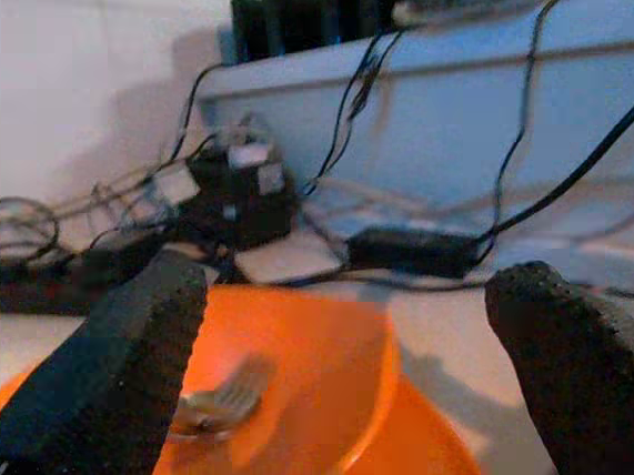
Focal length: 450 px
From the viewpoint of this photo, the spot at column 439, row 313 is 372 millimeters away.
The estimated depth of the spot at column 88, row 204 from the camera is 634 millimeters.
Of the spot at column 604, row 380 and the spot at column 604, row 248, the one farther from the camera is the spot at column 604, row 248.
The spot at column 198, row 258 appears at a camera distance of 528 millimeters.
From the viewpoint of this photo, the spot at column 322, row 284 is 443 millimeters away.
